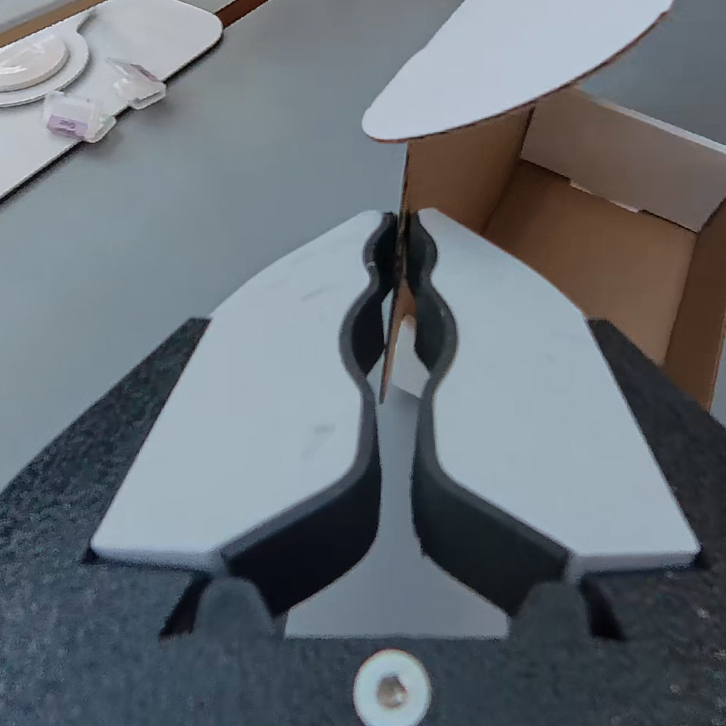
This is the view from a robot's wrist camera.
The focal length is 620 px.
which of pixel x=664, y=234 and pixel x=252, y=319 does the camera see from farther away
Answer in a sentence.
Checking pixel x=664, y=234 against pixel x=252, y=319, the farther from the camera turns out to be pixel x=664, y=234.
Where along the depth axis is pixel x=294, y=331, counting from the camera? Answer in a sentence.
Measured from the camera, pixel x=294, y=331 is 9.2 cm away.
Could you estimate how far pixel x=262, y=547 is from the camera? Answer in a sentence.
From the lens, pixel x=262, y=547 is about 6.9 cm away.
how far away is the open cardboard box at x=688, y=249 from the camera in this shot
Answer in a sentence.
Seen from the camera, the open cardboard box at x=688, y=249 lies at a depth of 28.8 cm.
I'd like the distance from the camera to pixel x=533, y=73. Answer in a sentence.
Pixel x=533, y=73 is at a depth of 9.8 cm.
